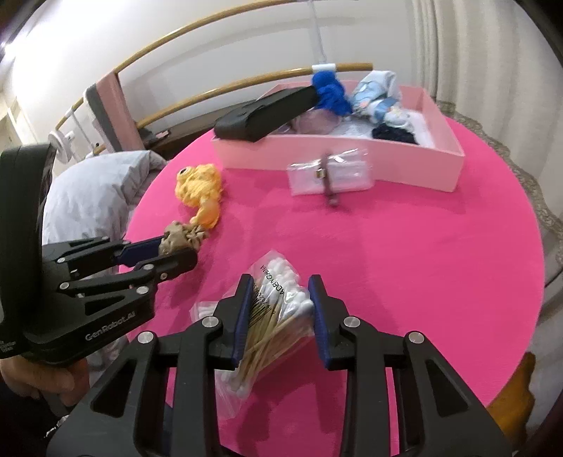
Prompt: What's the depth of the spot at pixel (x=312, y=349) in this frame? Answer in a sentence.
Response: The distance from the camera to the spot at pixel (x=312, y=349) is 0.124m.

Prompt: Does the spot at pixel (x=246, y=245) sit beyond the 0.14m mark from the camera?
Response: yes

Prompt: Is it the spot at pixel (x=107, y=194) or the spot at pixel (x=394, y=157) that's closer to the camera? Answer in a sentence.
Response: The nearer to the camera, of the spot at pixel (x=107, y=194) and the spot at pixel (x=394, y=157), is the spot at pixel (x=394, y=157).

